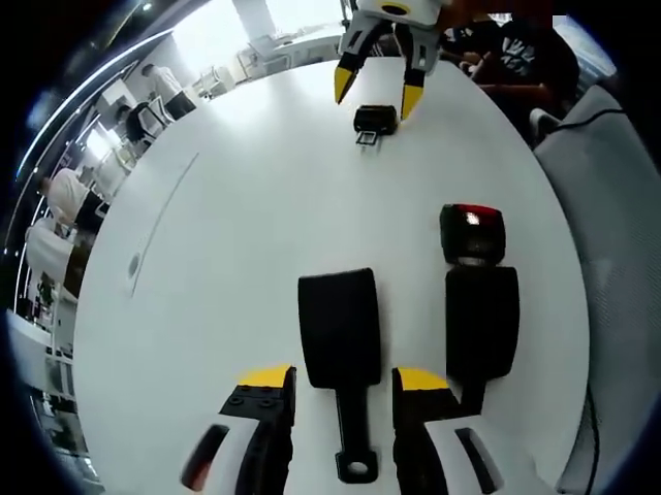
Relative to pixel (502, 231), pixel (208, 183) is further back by 123 millimetres.
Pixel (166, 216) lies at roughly 248 millimetres from the camera.
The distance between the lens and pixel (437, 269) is 154 millimetres.
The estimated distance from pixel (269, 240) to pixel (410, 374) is 158 millimetres.
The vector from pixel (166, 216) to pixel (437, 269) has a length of 357 millimetres.
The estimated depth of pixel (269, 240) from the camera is 190 millimetres.
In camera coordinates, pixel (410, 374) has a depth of 89 millimetres.
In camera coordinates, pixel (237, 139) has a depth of 286 millimetres.
